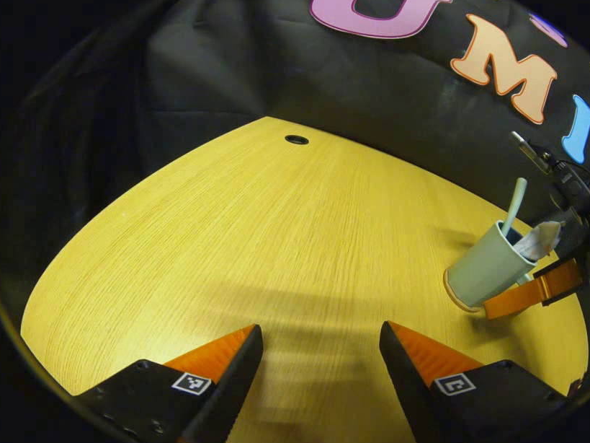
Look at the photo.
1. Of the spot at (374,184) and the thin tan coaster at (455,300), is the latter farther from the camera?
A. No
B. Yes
A. No
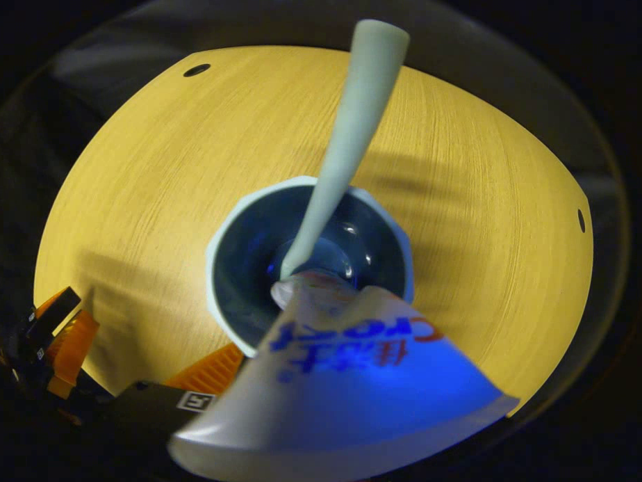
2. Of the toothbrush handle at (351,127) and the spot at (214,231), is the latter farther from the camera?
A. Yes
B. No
A. Yes
